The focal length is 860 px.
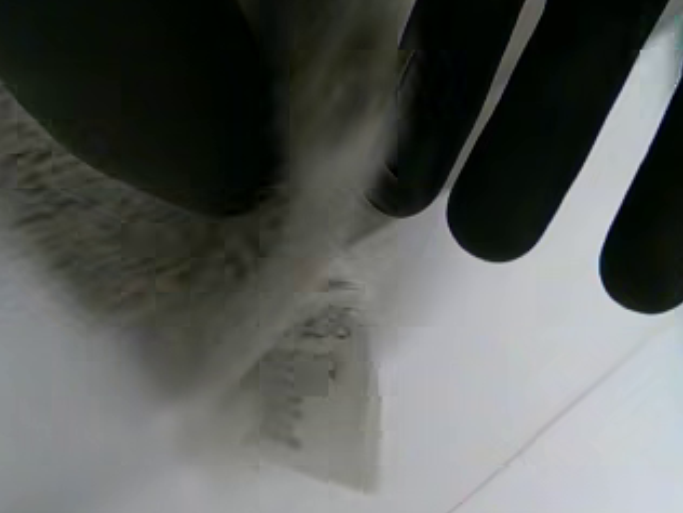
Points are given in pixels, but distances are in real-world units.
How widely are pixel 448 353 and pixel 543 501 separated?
57 millimetres

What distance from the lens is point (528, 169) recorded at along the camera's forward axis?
0.131 m

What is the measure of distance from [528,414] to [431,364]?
4.0 centimetres

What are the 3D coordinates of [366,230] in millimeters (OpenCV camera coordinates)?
(7, -7, 227)

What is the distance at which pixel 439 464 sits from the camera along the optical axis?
0.231 metres

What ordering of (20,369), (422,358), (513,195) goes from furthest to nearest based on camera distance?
(422,358) > (20,369) > (513,195)

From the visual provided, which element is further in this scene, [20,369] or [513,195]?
[20,369]

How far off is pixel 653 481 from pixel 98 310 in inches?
7.73

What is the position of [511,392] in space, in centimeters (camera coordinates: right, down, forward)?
(5.0, 4.0, 24.9)

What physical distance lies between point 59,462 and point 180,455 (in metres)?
0.026

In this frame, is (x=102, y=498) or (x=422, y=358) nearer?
(x=102, y=498)

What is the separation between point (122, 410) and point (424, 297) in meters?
0.089

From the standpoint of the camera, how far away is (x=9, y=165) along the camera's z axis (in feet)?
0.580

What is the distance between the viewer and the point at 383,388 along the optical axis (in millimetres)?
224

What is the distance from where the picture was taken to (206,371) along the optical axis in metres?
0.196

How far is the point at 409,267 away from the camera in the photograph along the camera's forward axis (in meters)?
0.233

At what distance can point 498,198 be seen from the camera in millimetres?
132

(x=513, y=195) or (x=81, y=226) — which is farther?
(x=81, y=226)

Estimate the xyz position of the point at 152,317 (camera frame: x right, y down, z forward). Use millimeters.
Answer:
(-41, 13, 190)

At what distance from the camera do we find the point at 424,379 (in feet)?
0.759

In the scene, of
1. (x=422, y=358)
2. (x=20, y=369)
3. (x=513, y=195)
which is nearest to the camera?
(x=513, y=195)

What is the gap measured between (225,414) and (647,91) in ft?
0.641

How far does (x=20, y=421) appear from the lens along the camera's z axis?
17.3 cm
